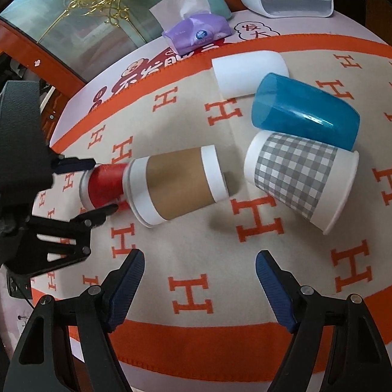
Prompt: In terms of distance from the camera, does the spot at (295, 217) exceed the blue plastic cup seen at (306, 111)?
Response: Yes.

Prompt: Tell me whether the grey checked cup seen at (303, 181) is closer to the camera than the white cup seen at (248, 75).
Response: Yes.

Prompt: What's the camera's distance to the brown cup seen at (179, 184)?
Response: Depth: 16.0 cm.

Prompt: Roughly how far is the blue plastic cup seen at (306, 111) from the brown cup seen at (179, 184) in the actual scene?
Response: Around 13.5 cm.

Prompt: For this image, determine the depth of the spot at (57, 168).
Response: It's about 16.2 cm away.

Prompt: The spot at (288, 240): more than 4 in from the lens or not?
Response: Yes.

